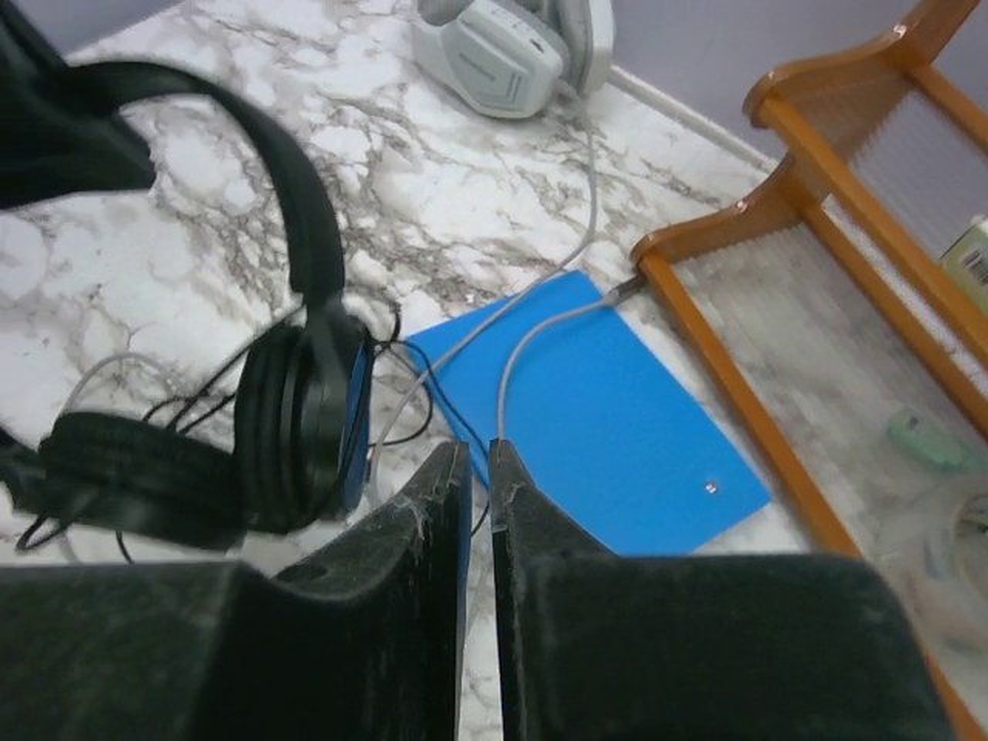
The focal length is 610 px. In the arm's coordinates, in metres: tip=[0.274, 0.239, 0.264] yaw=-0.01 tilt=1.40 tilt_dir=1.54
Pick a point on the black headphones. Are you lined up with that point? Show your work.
Black headphones: pixel (121, 474)
Going straight down, the gripper lands at: (449, 616)
Gap right in the picture ~ -0.104 m
Gap up in the picture ~ 0.008 m
Picture right, in the arm's axes = (cos(yaw), sin(yaw)) = (cos(-0.01), sin(-0.01)) = (1.000, -0.010)
Picture up, in the arm's axes = (-sin(yaw), cos(yaw)) = (0.010, 1.000)
Move = gap right * picture right + gap up * picture up = -0.104 * (1.000, -0.010) + 0.008 * (0.010, 1.000) = (-0.104, 0.009) m
Goal = tip + move = (0.274, 0.239) + (-0.104, 0.009) = (0.170, 0.248) m
Length of the move = sqrt((-0.104)**2 + 0.009**2) = 0.104 m
Lined up (within 0.02 m)? 0.104 >= 0.02, so no
